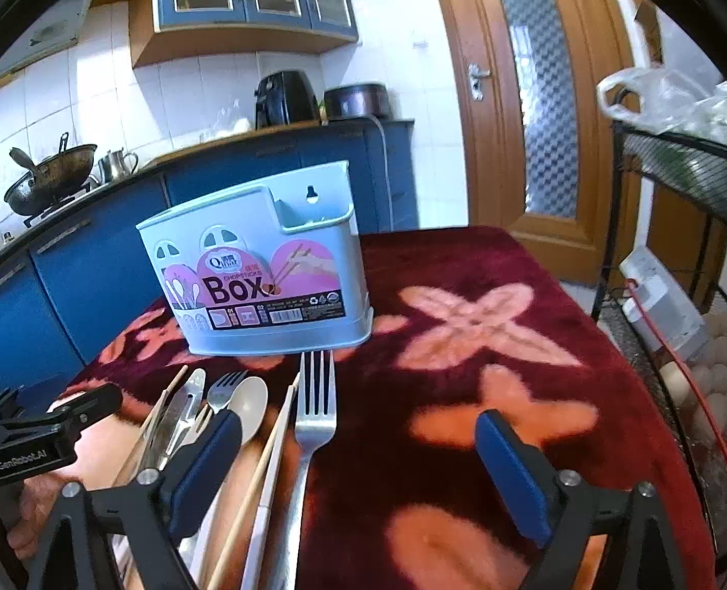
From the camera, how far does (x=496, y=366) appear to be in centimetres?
20.0

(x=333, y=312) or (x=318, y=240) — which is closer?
(x=318, y=240)

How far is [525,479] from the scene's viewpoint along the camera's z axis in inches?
2.63

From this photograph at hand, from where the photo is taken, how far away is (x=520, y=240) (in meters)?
1.383

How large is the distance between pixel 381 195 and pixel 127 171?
41.84 inches

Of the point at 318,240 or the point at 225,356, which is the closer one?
the point at 318,240

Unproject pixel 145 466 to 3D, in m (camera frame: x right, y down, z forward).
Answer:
(-0.147, 0.111, 0.147)

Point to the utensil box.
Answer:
(264, 279)

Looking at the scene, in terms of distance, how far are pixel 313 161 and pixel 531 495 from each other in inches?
43.50

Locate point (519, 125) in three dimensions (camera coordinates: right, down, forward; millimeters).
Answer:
(692, -776, 1121)

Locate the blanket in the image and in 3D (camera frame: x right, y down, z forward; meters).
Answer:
(458, 330), at (0.079, 0.029, 0.251)

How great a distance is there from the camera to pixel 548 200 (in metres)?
1.225

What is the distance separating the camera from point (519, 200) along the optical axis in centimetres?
129.9

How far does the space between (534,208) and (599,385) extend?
4.539ft

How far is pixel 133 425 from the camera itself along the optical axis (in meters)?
0.183

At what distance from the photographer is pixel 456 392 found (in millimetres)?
183

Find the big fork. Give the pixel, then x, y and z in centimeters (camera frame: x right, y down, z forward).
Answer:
(312, 422), at (-3.0, 7.6, 17.5)

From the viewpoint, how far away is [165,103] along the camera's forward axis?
915mm

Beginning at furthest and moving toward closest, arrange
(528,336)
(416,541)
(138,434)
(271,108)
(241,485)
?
(271,108), (528,336), (138,434), (241,485), (416,541)

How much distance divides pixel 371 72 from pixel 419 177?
2.175ft
